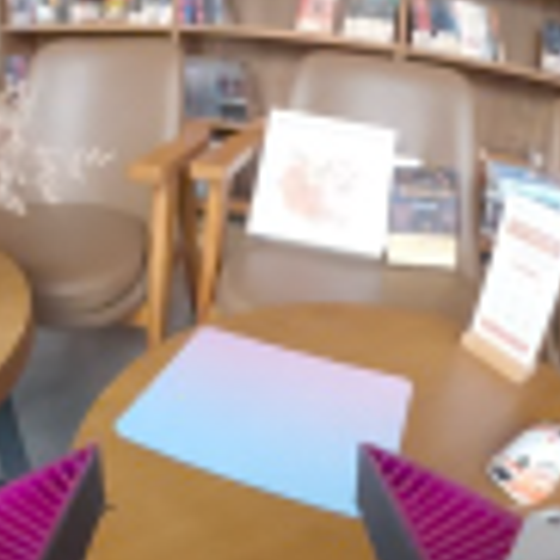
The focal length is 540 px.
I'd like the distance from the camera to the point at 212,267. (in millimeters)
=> Somewhere near 1061 millimeters.
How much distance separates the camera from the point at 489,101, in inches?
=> It's roughly 82.4 inches from the lens.
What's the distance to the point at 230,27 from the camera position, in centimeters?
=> Depth: 193.4 centimeters.
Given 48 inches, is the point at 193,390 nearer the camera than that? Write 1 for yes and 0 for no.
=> 1
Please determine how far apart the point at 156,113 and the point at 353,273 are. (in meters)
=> Looks like 0.595 meters.
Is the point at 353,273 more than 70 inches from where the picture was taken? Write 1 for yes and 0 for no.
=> 0
